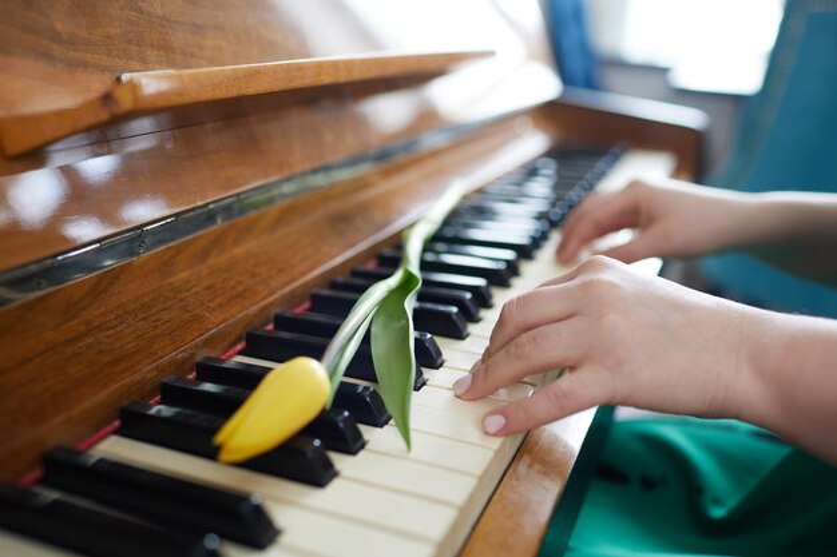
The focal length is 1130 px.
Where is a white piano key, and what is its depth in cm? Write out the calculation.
Position in the image: (294, 492)
Edge pixels: (96, 446), (449, 524)
Size in the image = √((449 − 96)² + (524 − 446)²) = 362 px
Physical size ≈ 12.7 cm
Depth = focal length × physical size / size in the image = 1130 × 12.7 / 362 = 39.6 cm
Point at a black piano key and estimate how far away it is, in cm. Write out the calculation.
Position in the image: (161, 498)
Edge pixels: (43, 464), (278, 530)
Size in the image = √((278 − 43)² + (530 − 464)²) = 244 px
Physical size ≈ 8.5 cm
Depth = focal length × physical size / size in the image = 1130 × 8.5 / 244 = 39.4 cm
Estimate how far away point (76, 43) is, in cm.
44.9
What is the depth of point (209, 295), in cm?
49.9
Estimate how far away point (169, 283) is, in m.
0.484
